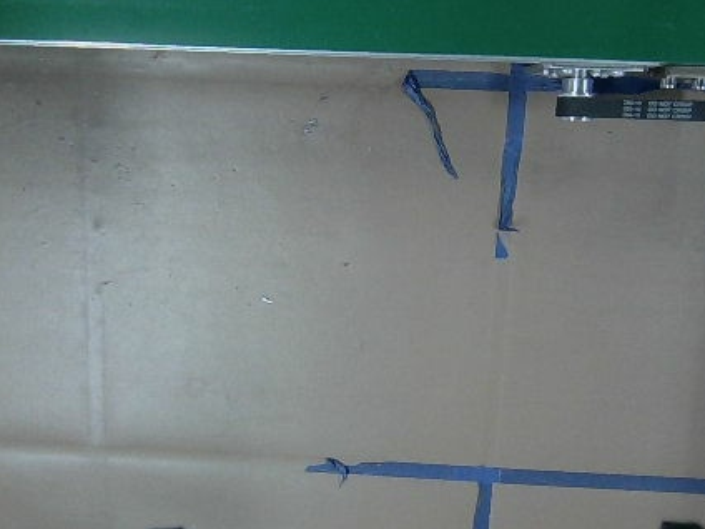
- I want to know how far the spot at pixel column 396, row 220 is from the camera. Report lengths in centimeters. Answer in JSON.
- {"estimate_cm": 45.7}
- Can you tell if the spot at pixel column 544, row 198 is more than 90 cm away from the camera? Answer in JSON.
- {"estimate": false}
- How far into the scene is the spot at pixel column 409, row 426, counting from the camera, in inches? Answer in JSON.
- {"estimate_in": 18.9}
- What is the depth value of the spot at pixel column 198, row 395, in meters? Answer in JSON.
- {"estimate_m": 0.484}
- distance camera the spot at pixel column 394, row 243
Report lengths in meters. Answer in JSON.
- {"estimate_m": 0.459}
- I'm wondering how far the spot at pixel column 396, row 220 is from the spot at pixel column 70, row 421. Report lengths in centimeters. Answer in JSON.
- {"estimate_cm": 24.2}
